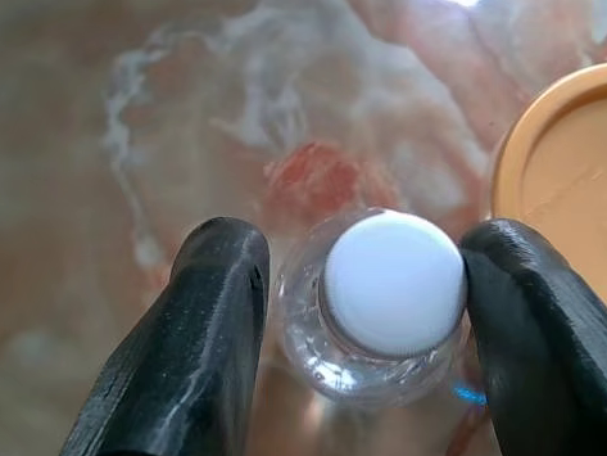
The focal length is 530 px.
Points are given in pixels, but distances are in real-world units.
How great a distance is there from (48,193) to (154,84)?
2.73 inches

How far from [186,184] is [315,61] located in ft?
0.283

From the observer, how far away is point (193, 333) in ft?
0.212

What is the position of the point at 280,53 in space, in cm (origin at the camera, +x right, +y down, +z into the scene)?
(-1.1, -8.5, 25.5)

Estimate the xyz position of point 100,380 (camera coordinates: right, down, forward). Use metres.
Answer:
(-0.024, 0.018, 0.063)

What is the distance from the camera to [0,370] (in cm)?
21.8

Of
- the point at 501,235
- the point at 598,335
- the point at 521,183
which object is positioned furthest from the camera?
the point at 521,183

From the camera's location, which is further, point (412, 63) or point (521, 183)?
point (412, 63)

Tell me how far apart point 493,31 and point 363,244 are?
0.695ft

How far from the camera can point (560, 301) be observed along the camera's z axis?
0.219 ft

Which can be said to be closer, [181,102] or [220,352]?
[220,352]

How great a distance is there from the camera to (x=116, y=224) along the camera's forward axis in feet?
0.764

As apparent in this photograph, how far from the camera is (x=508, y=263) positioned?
3.22 inches

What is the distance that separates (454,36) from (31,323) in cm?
23.7

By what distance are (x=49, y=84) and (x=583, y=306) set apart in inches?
10.01

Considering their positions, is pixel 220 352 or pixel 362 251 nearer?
pixel 220 352

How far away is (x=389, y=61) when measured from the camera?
0.255 metres

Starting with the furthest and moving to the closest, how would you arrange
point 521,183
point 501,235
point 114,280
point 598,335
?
point 114,280 > point 521,183 > point 501,235 > point 598,335

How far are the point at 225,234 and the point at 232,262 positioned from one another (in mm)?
13

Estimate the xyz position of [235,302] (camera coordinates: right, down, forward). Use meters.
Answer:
(-0.010, 0.011, 0.076)

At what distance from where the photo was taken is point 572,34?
0.260 meters

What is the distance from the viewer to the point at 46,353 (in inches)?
8.65

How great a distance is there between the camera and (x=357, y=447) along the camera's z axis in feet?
0.689
